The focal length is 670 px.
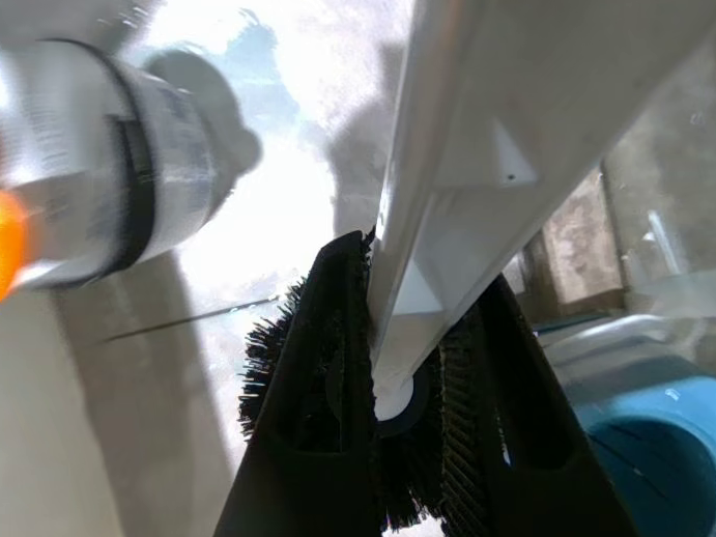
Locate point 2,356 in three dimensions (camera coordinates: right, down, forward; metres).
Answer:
(-0.198, 0.049, 0.365)

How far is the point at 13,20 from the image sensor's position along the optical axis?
40.9 cm

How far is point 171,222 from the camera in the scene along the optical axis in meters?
0.334

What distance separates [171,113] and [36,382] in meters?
0.184

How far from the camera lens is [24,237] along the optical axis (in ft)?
0.557

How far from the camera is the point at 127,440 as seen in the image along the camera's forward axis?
45.0 centimetres

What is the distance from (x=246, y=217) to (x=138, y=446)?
175 mm

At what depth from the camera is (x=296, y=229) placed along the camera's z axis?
0.435 meters

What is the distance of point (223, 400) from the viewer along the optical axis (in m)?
0.449

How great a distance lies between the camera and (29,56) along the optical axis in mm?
212

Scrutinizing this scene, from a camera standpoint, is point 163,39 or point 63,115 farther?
point 163,39

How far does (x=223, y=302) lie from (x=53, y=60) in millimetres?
234

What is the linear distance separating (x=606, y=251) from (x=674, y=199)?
0.227ft

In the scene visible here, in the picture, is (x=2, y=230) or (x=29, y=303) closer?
(x=2, y=230)

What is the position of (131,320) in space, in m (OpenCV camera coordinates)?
(-0.150, 0.035, 0.438)

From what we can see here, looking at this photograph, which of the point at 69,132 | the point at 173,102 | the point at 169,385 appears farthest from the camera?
the point at 169,385

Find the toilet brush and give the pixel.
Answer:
(489,124)

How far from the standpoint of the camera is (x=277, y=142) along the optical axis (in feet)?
1.398
